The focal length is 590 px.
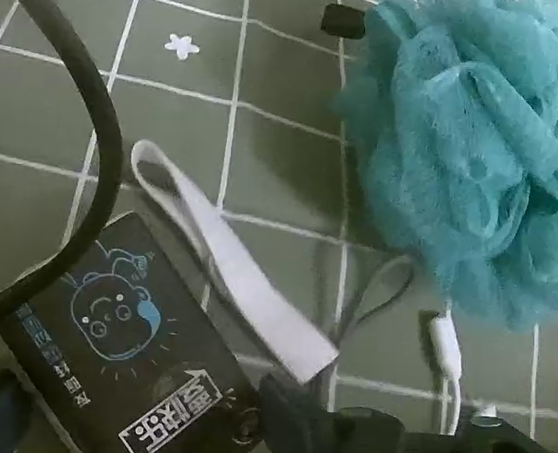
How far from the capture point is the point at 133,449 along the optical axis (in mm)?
132

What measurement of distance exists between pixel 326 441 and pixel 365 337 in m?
0.100

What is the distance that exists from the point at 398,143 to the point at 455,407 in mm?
99

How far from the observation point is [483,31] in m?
0.168

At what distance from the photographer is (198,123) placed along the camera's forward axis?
217 millimetres

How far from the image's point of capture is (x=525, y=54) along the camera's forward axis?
0.535ft

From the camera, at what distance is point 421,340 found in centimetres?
21.3

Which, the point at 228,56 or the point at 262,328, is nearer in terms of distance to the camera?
the point at 262,328

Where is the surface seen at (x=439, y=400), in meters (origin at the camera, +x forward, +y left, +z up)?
(0.205, -0.061, -0.062)

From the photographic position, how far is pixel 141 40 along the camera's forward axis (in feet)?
0.742

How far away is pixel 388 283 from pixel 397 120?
0.232 feet

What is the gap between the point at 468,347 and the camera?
22.0 cm

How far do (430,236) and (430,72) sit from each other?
0.048m

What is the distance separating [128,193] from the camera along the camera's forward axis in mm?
194

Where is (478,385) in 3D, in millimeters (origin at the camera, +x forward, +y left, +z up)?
(214, -79, -60)

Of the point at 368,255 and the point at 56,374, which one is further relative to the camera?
the point at 368,255

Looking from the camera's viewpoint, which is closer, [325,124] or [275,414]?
[275,414]
